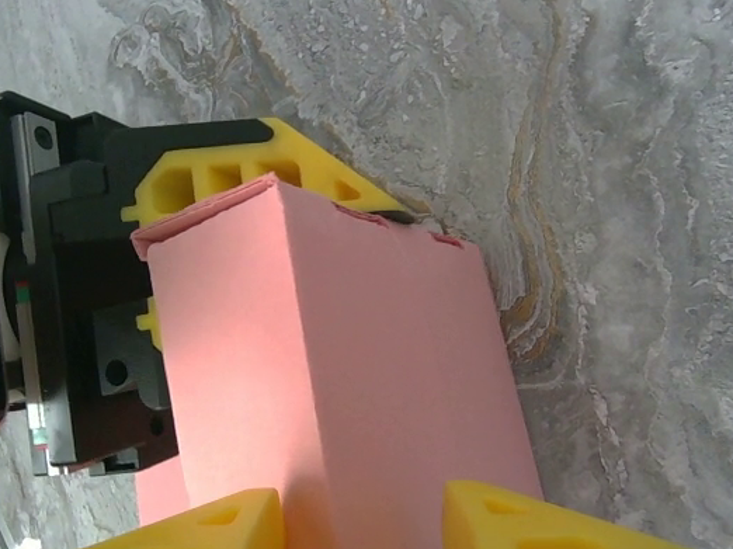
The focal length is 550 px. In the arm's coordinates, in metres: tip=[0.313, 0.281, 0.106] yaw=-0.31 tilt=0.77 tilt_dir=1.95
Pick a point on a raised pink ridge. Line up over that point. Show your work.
Raised pink ridge: pixel (353, 386)
Going straight down, the gripper lands at: (360, 508)
Error right in the picture ≈ -0.003 m
Error up in the picture ≈ 0.020 m
Picture right, in the arm's axes = (cos(yaw), sin(yaw)) = (cos(-0.31), sin(-0.31)) = (0.952, -0.305)
Picture up, in the arm's axes = (-sin(yaw), cos(yaw)) = (0.305, 0.952)
Move = error right × picture right + error up × picture up = -0.003 × (0.952, -0.305) + 0.020 × (0.305, 0.952) = (0.003, 0.020) m
Goal = tip + move = (0.313, 0.281) + (0.003, 0.020) = (0.316, 0.301) m
Distance to move = √(0.003² + 0.020²) = 0.02022 m
Lined up already (within 0.02 m)? 0.02022 ≥ 0.02, so no
